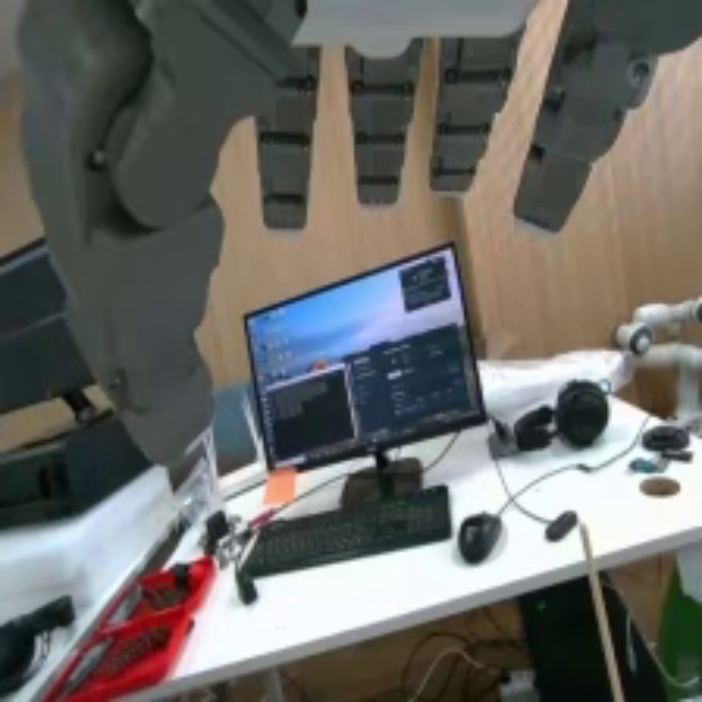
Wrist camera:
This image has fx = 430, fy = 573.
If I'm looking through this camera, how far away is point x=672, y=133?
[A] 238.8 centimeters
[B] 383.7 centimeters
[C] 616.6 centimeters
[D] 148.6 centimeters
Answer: A
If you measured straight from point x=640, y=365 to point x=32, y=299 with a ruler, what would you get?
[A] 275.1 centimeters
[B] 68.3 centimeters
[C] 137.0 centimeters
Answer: A
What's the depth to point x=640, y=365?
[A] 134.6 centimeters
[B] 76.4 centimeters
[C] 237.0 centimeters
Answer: C
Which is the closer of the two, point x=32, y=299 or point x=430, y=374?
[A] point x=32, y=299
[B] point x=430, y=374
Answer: B
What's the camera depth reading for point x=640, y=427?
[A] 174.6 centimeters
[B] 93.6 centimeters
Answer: B
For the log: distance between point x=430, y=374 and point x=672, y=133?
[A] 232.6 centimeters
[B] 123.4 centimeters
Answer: A
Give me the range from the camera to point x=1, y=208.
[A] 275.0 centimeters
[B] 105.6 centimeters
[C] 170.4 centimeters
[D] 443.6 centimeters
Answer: A
